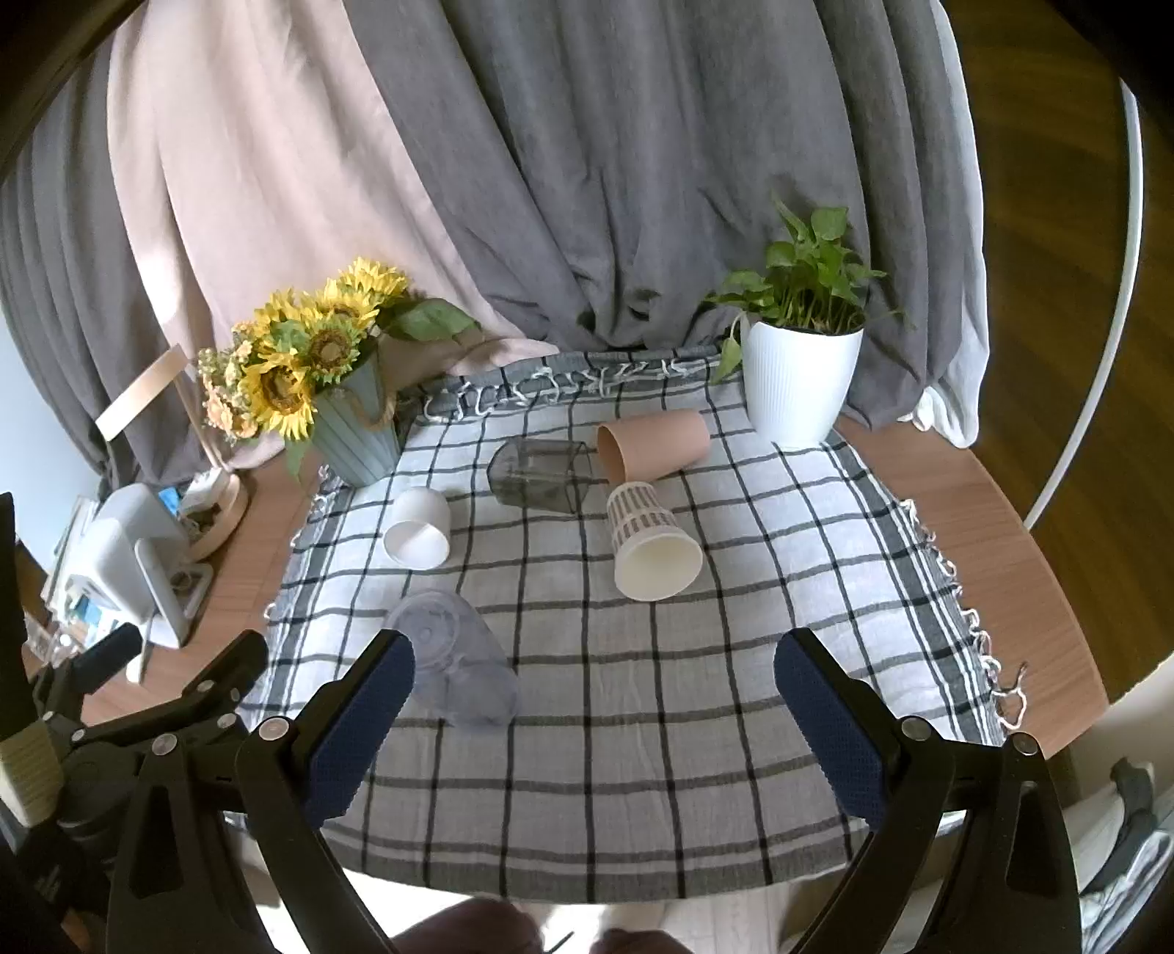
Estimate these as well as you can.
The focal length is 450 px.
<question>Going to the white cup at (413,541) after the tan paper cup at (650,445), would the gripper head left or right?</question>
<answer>Left.</answer>
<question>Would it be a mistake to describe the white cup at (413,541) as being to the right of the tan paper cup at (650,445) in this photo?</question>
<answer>Yes.</answer>
